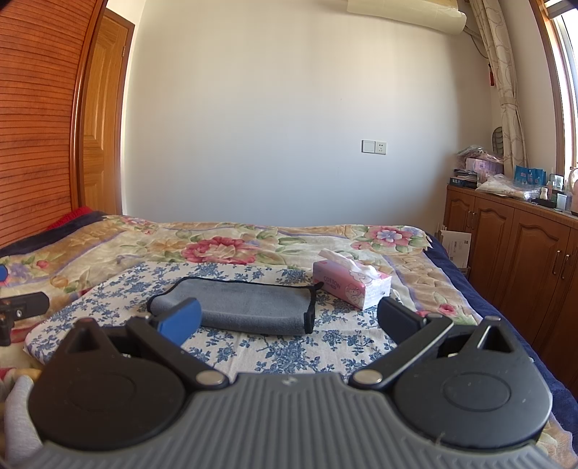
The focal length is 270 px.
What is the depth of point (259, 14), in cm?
145.2
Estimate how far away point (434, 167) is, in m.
1.67
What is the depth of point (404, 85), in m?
1.53
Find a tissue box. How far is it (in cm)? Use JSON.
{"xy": [356, 289], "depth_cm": 49.8}
